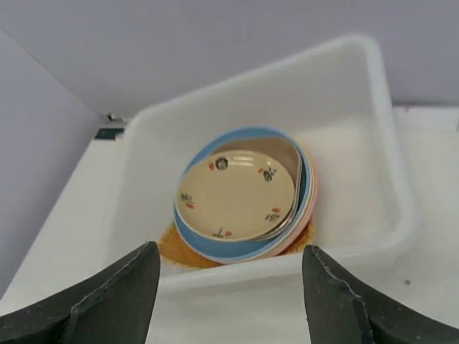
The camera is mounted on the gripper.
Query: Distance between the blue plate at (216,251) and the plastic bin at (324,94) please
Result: Approximately 27.2 centimetres.
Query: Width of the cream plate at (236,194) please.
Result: Approximately 14.9 centimetres.
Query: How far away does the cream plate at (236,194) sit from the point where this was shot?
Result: Approximately 52.8 centimetres.
